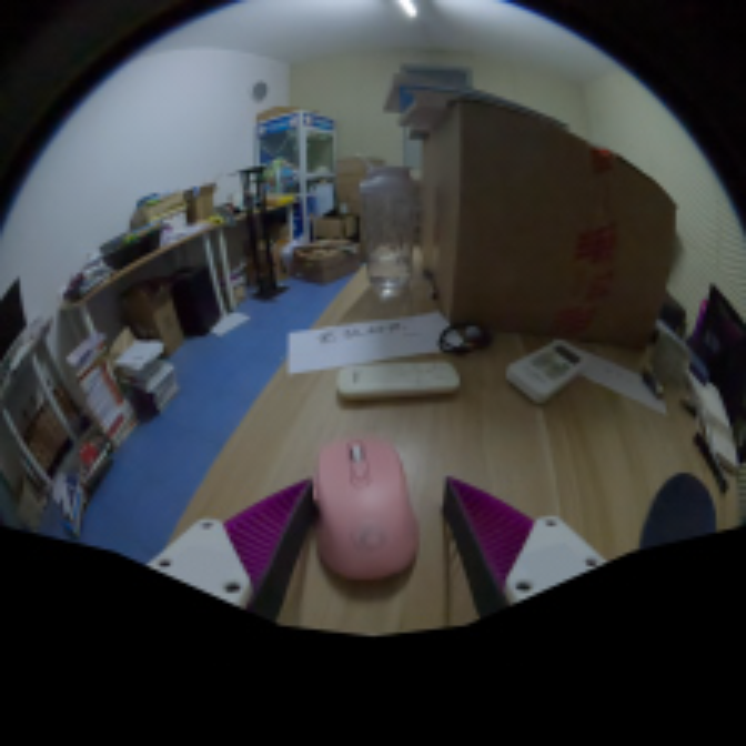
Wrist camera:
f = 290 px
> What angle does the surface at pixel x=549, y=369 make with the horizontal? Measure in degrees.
1°.
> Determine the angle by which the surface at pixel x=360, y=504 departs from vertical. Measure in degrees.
85°.
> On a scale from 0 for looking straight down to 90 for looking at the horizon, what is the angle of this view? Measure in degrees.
52°.
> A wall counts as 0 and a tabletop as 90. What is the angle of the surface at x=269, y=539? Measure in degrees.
52°.
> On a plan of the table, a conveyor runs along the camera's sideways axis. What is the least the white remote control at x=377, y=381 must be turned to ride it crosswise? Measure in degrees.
89°.
